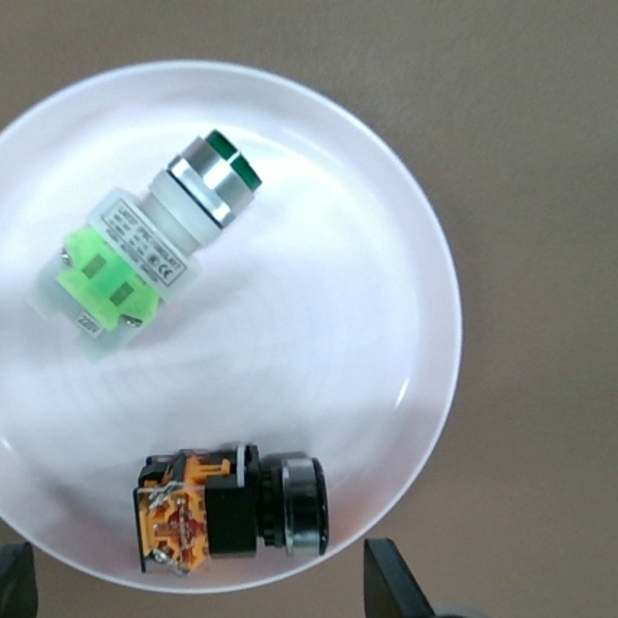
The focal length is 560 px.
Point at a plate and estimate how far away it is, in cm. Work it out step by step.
Location: (311, 341)
Endpoints: (189, 61), (189, 592)
Span in pixels = 592 - 61 = 531 px
Physical span ≈ 18.4 cm
Depth = focal length * physical span / span in pixels = 560 * 18.4 / 531 = 19.4 cm
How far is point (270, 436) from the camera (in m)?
0.217
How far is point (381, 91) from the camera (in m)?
0.191
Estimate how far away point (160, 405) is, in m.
0.214
